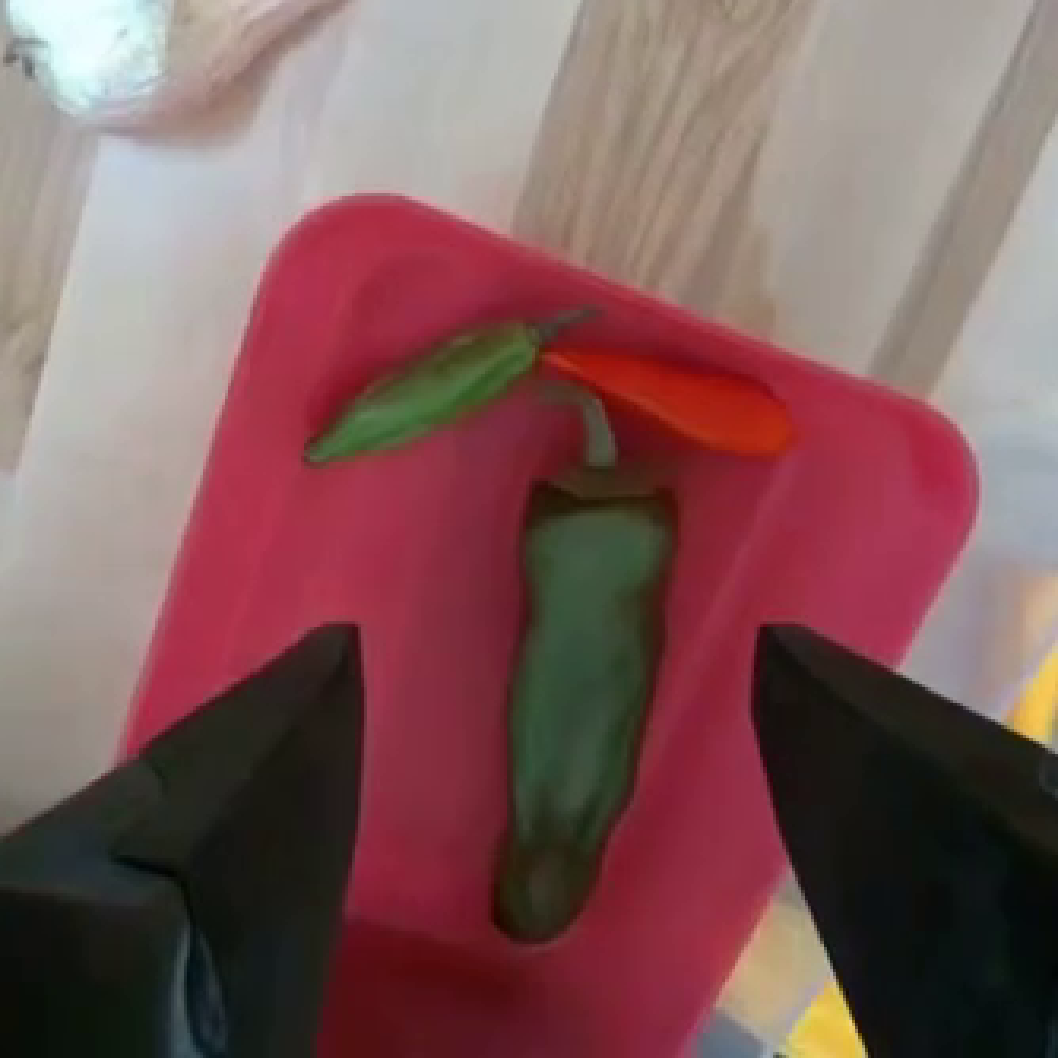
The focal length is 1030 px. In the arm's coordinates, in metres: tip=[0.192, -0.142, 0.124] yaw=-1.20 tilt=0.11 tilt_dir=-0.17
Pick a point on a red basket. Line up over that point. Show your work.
Red basket: at (362, 521)
Spot straight below the gripper: (480, 440)
Offset right in the image ≈ -0.028 m
Offset up in the image ≈ -0.019 m
Image right, in the arm's axes = (cos(yaw), sin(yaw)) = (cos(-1.20), sin(-1.20)) = (0.362, -0.932)
Image up, in the arm's axes = (-sin(yaw), cos(yaw)) = (0.932, 0.362)
Move = offset right · image right + offset up · image up = -0.028 · (0.362, -0.932) + (-0.019) · (0.932, 0.362) = (-0.028, 0.019) m
Target = tip + move = (0.192, -0.142) + (-0.028, 0.019) = (0.164, -0.123) m
Distance to move = √((-0.028)² + 0.019²) = 0.034 m
Lined up before moving (within 0.02 m)? 0.034 ≥ 0.02, so no
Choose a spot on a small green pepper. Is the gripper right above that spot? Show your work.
Small green pepper: at (432, 388)
Spot straight below the gripper: (480, 440)
Offset right in the image ≈ -0.012 m
Offset up in the image ≈ 0.014 m
Image right, in the arm's axes = (cos(yaw), sin(yaw)) = (cos(-1.20), sin(-1.20)) = (0.362, -0.932)
Image up, in the arm's axes = (-sin(yaw), cos(yaw)) = (0.932, 0.362)
Move = offset right · image right + offset up · image up = -0.012 · (0.362, -0.932) + 0.014 · (0.932, 0.362) = (0.009, 0.016) m
Target = tip + move = (0.192, -0.142) + (0.009, 0.016) = (0.201, -0.126) m
Distance to move = √(0.009² + 0.016²) = 0.018 m
Lined up (within 0.02 m)? 0.018 < 0.02, so yes
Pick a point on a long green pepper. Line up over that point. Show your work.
Long green pepper: at (574, 682)
Spot straight below the gripper: (480, 440)
Offset right in the image ≈ 0.017 m
Offset up in the image ≈ -0.045 m
Image right, in the arm's axes = (cos(yaw), sin(yaw)) = (cos(-1.20), sin(-1.20)) = (0.362, -0.932)
Image up, in the arm's axes = (-sin(yaw), cos(yaw)) = (0.932, 0.362)
Move = offset right · image right + offset up · image up = 0.017 · (0.362, -0.932) + (-0.045) · (0.932, 0.362) = (-0.036, -0.032) m
Target = tip + move = (0.192, -0.142) + (-0.036, -0.032) = (0.156, -0.174) m
Distance to move = √((-0.036)² + (-0.032)²) = 0.048 m
Lined up before moving (within 0.02 m)? 0.048 ≥ 0.02, so no
